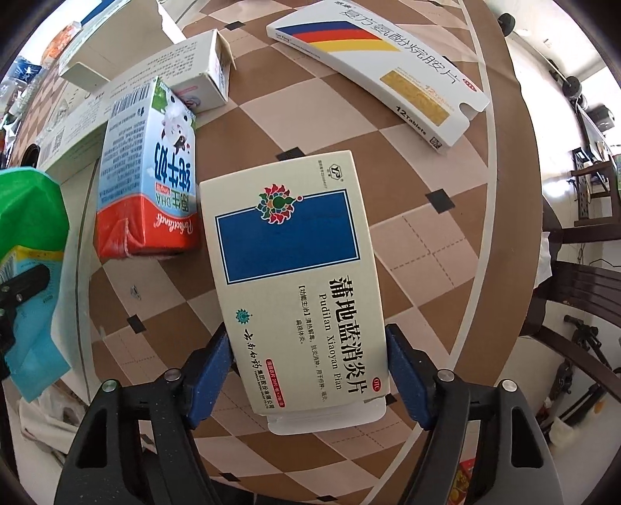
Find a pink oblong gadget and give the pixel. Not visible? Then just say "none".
none
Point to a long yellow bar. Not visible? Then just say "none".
none
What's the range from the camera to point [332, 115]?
12.7cm.
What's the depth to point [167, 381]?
About 6.7cm.
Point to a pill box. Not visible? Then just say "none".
[299, 272]
